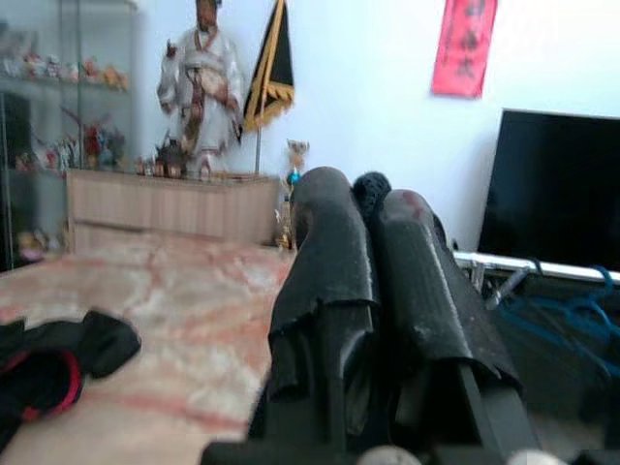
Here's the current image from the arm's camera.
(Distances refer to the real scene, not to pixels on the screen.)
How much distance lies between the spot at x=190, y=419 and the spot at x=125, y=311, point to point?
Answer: 28.2 cm.
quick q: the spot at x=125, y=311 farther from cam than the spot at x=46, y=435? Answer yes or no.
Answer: Yes.
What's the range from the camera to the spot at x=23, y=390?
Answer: 33.6 cm.
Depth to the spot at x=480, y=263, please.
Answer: 79.4 cm.
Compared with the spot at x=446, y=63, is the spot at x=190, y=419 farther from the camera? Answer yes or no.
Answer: No.
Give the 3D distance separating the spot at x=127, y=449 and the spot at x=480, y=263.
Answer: 69.3 cm.
